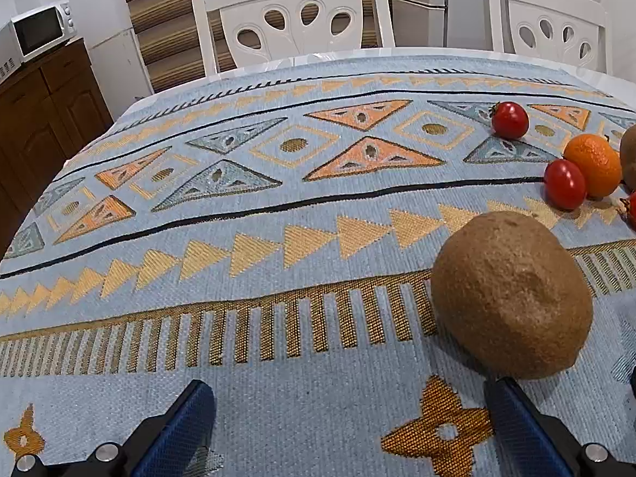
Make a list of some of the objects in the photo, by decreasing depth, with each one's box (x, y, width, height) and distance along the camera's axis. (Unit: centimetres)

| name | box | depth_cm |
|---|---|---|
| red cherry tomato | [492, 102, 38, 38] | 19.6 |
| red cherry tomato | [544, 159, 43, 51] | 15.3 |
| small orange fruit | [563, 134, 59, 65] | 15.0 |
| brown kiwi fruit | [431, 212, 162, 167] | 8.7 |

